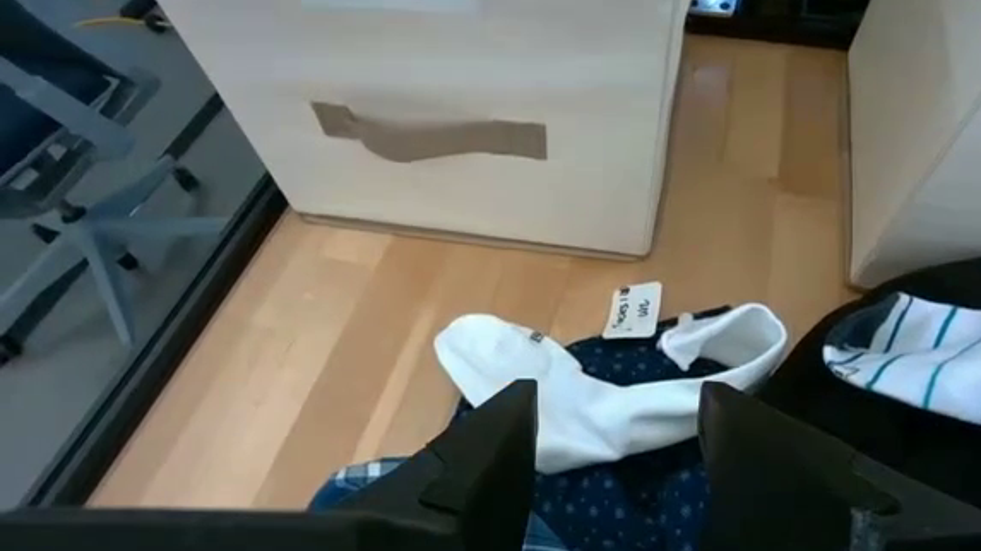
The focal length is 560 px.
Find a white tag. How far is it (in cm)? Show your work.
Location: (637, 298)
Opposite edges: (610, 310), (658, 310)
Size in pixels = 658 - 610 = 48 px
Physical size ~ 3.2 cm
Distance from the camera = focal length * physical size / size in pixels = 560 * 3.2 / 48 = 37.3 cm
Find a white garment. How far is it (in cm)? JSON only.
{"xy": [606, 420], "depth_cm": 28.5}
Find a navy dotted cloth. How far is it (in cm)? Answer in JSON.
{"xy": [622, 509], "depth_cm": 27.0}
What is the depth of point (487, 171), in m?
0.35
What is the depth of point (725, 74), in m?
0.51
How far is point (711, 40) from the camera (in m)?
0.54
